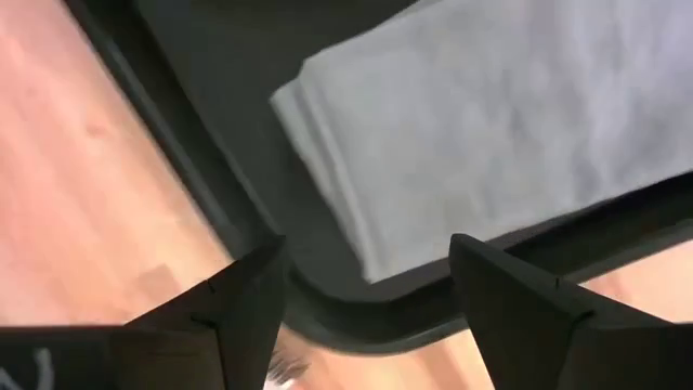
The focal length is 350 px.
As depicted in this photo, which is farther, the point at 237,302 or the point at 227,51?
the point at 227,51

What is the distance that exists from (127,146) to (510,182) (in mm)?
211

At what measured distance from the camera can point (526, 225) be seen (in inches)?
7.04

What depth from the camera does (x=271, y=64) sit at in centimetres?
17.8

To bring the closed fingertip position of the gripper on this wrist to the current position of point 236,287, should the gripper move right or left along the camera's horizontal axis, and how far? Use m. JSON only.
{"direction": "left", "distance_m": 0.032}

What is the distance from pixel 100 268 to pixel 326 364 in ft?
0.517

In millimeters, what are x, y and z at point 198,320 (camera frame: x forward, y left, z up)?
(60, 25, -21)

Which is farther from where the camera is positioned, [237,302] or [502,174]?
[502,174]

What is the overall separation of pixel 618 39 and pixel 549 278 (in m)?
0.144

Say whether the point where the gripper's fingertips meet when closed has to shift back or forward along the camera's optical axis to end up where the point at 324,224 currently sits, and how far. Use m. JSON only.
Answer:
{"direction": "forward", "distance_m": 0.087}

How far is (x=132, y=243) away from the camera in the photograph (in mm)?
216

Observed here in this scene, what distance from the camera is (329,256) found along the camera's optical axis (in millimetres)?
201

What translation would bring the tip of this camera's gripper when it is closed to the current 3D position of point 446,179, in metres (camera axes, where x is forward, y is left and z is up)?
(0.073, -0.043, 0.027)

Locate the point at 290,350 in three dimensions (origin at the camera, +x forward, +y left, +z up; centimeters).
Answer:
(22.3, 3.4, -9.8)

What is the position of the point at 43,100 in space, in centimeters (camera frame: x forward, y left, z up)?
(19.9, 17.1, 5.5)

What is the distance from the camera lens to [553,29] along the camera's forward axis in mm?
158

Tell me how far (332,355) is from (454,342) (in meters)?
0.075

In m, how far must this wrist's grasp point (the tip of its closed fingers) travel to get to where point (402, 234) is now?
0.086

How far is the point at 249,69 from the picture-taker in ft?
0.590

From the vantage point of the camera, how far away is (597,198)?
0.558ft

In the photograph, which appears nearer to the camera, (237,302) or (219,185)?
(237,302)

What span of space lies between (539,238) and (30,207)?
0.301m

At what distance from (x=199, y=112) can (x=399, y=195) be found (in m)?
0.115

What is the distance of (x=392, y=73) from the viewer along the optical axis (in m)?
0.172

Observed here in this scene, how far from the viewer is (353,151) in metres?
0.184
